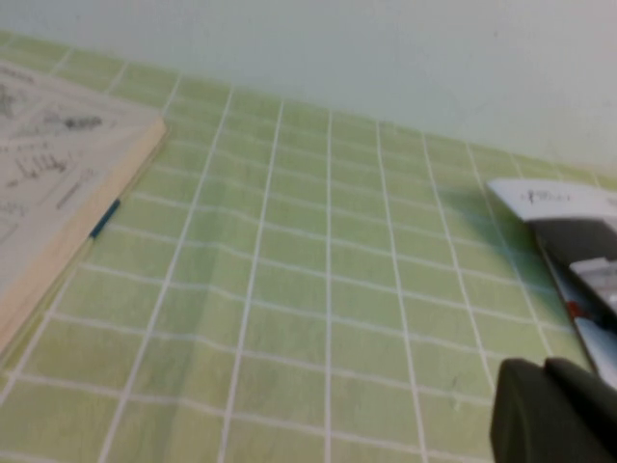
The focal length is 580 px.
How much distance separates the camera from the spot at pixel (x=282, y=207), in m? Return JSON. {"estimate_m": 0.429}
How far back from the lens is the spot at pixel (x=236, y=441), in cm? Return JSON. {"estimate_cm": 27.1}
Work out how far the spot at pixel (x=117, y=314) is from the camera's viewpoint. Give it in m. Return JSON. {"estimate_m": 0.307}
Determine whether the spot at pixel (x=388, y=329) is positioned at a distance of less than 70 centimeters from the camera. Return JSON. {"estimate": true}
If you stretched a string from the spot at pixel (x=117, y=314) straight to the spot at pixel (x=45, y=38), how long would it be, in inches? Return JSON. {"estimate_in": 13.6}
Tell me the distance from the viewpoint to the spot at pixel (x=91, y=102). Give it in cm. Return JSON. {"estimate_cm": 43.7}
